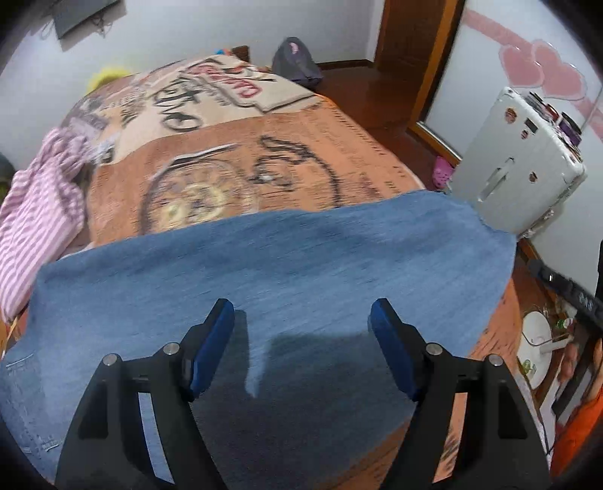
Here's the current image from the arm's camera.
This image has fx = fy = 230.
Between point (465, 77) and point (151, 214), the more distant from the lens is point (465, 77).
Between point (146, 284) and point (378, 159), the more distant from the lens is point (378, 159).
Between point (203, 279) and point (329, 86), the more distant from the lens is point (329, 86).
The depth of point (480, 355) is 0.144 metres.
